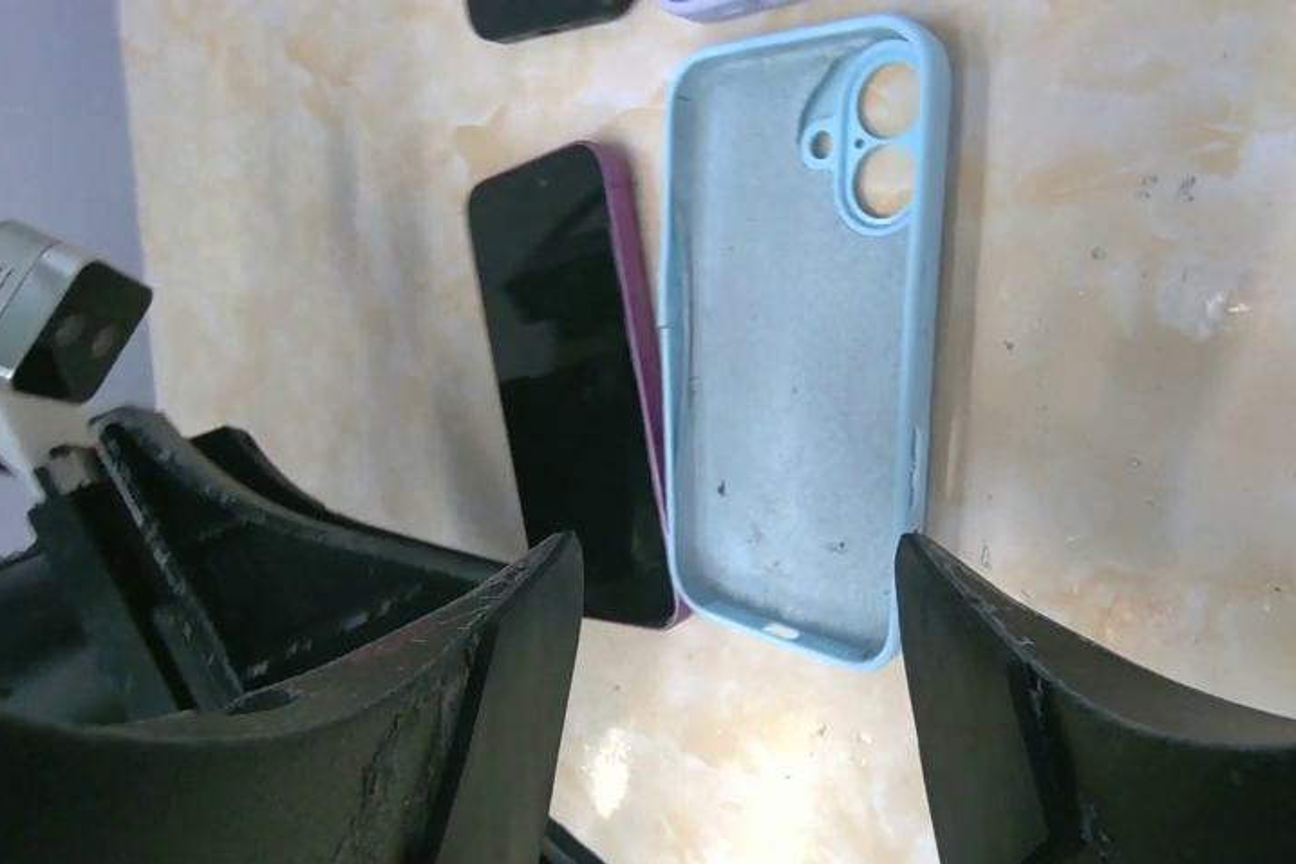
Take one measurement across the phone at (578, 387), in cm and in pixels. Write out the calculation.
Real size ≈ 14.5 cm
Endpoints: (542, 156), (616, 620)
Size in the image = √((616 - 542)² + (620 - 156)²) = 470 px
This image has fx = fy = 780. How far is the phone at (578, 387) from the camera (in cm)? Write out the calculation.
Depth = focal length · real size / size in the image = 780 · 14.5 / 470 = 24.1 cm
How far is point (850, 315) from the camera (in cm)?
19.0
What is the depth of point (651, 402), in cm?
22.7
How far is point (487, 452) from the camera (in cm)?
29.1
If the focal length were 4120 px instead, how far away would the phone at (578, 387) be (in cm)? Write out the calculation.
Depth = focal length · real size / size in the image = 4120 · 14.5 / 470 = 127.1 cm
